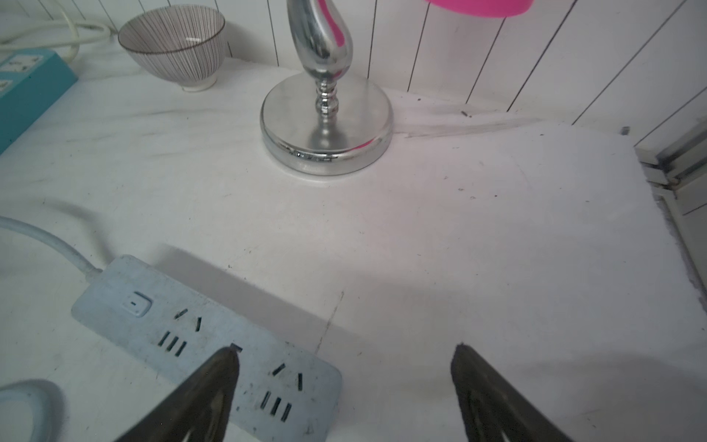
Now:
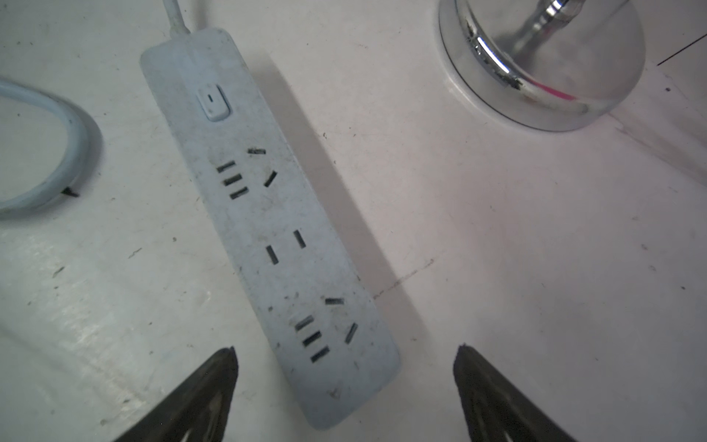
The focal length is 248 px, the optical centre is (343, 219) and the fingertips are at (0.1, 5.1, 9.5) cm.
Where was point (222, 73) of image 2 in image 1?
[135, 281]
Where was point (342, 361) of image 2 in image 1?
[303, 404]
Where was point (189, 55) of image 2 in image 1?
[106, 287]
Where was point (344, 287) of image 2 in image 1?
[280, 355]
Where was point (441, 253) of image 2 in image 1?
[346, 284]
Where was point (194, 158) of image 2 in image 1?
[139, 349]
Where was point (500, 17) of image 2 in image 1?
[297, 132]
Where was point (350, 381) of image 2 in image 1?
[314, 414]
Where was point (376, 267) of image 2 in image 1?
[308, 324]
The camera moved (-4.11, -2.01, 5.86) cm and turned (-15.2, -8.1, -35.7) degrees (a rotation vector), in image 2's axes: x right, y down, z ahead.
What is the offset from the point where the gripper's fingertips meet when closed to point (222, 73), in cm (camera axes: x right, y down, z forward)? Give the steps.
In image 1: (135, 281)
Lens distortion: small, but non-square pixels can throw off triangulation
Estimated depth ~ 11.2 cm
Right of the camera ~ -5.5 cm
Down from the camera ~ -6.2 cm
Offset = (right, down, depth) - fingertips = (-5.5, -6.2, 11.2) - (0.1, 5.1, 9.5) = (-5.6, -11.3, 1.7) cm
Between the fingers? no
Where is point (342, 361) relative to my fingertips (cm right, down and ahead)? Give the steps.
In image 1: (303, 404)
Lens distortion: small
With the camera's turn undone = (303, 404) rotated by (15.2, 8.1, 35.7) degrees = (273, 279)
Shift in y = 279 - 361 = -82 px
Pixels from centre = 279 - 219 = 60 px
Depth = (focal length * move down - pixels from centre * move ahead) / shift = (248 * (-2.01) - 60 * 5.86) / (-82) = (-498.48 - 351.6) / (-82) = -850.08 / (-82) = 10.4 cm
Right of the camera ~ 0.0 cm
Down from the camera ~ 5.6 cm
Offset = (right, down, depth) - fingertips = (0.0, 5.6, 10.4) - (0.1, 5.1, 9.5) = (-0.1, 0.5, 0.9) cm
Between the fingers? maybe
